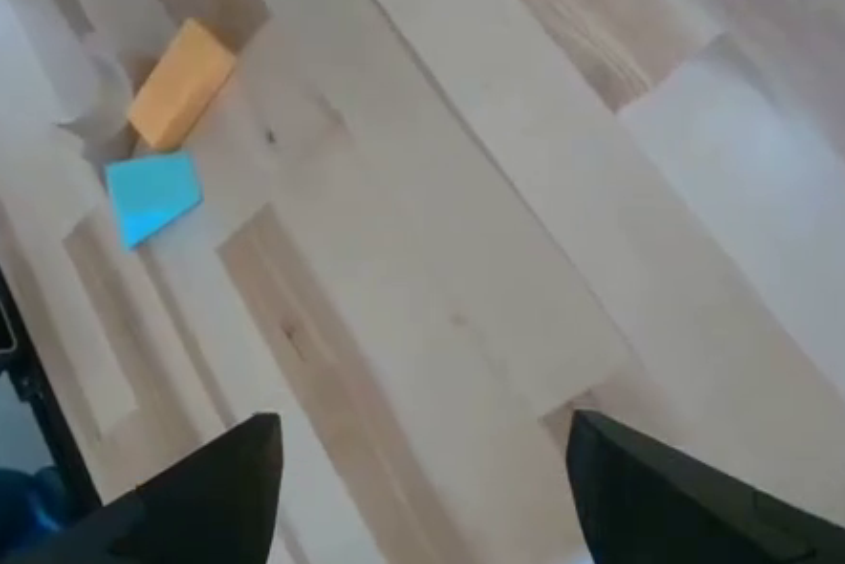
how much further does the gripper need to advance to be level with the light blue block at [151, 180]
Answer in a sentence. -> The along-axis distance from the fingertips to the light blue block at [151, 180] works out to 22.1 centimeters.
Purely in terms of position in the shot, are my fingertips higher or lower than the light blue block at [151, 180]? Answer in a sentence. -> The fingertips are lower in the shot.
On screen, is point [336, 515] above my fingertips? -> No.
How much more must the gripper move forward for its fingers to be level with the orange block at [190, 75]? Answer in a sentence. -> The axial distance from the jaws to the orange block at [190, 75] is 23.1 centimeters.
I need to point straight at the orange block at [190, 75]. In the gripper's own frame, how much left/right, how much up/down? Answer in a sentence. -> To line the gripper up with the orange block at [190, 75] in its own frame, it should move 9.8 centimeters left and 6.9 centimeters up.
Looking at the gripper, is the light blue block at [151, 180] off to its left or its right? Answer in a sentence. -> Aligning the TCP with the light blue block at [151, 180] requires a shift to the left.
